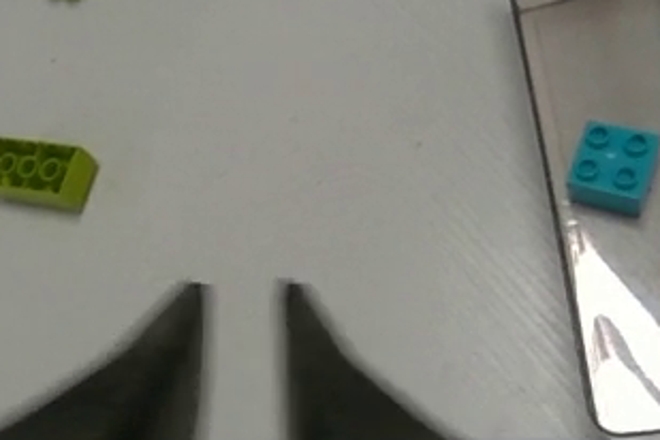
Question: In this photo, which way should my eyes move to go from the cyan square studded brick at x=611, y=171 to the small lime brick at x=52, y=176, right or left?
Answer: left

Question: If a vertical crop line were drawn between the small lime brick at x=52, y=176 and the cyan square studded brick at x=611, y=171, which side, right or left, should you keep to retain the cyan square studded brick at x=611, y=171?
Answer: right

